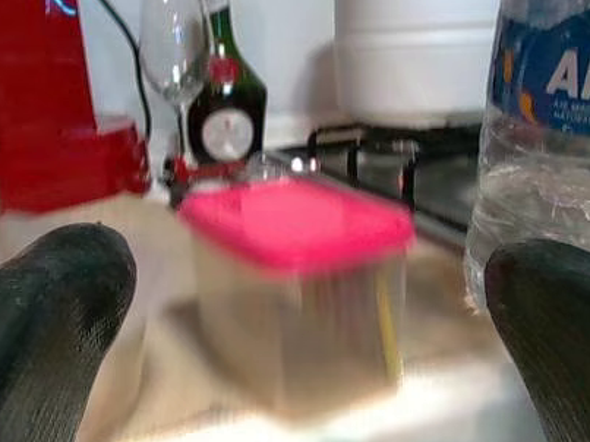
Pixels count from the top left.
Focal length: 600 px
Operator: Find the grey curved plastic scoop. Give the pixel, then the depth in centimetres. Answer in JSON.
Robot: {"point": null, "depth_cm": null}
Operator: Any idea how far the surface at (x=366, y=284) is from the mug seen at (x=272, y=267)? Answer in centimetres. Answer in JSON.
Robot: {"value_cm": null}
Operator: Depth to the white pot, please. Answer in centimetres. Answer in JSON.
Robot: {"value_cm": 56.5}
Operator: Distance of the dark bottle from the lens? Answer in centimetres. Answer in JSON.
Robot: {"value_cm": 63.1}
